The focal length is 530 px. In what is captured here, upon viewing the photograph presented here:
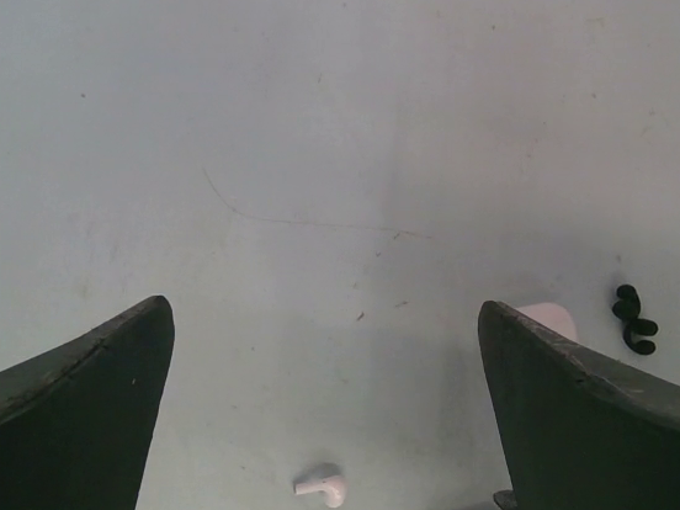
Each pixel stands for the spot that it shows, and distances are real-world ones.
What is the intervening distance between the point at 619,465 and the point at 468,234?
0.32m

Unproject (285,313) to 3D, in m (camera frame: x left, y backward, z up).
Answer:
(0.036, -0.348, -0.038)

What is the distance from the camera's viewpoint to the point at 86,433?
0.10m

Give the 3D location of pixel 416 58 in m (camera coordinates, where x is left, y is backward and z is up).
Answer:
(-0.059, -0.408, 0.152)

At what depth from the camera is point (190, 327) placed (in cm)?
33.3

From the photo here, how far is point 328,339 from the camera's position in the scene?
0.35 metres

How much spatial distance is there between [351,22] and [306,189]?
5.52 inches

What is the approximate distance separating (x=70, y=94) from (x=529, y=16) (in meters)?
0.36

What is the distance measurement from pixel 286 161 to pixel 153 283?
4.77 inches

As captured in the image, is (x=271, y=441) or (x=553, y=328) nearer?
(x=271, y=441)

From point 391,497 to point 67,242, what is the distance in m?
0.26

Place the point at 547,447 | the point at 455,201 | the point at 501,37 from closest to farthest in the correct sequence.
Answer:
the point at 547,447 < the point at 455,201 < the point at 501,37

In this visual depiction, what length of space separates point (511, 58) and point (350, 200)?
0.19m

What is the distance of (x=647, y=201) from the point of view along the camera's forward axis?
0.43 m

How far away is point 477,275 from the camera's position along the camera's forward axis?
38.2 cm

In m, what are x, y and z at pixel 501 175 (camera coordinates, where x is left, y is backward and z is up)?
(-0.123, -0.403, 0.060)

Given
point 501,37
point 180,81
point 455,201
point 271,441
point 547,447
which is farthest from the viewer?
point 501,37

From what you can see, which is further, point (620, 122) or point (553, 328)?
point (620, 122)

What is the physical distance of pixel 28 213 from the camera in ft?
1.07

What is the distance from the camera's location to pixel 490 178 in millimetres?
400

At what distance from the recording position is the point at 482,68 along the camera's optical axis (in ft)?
1.37

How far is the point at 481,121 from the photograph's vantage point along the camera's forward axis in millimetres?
409

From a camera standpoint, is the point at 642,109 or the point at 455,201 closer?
the point at 455,201
